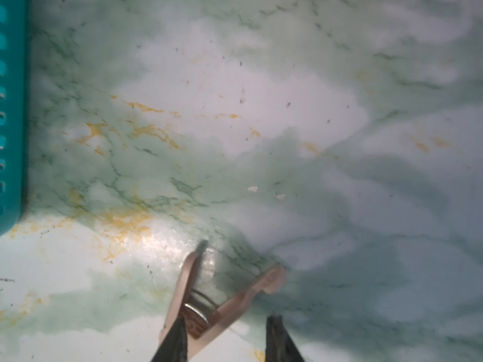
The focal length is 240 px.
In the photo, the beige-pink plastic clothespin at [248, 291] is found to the right of the gripper.
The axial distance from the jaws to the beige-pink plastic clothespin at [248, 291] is 20 millimetres.
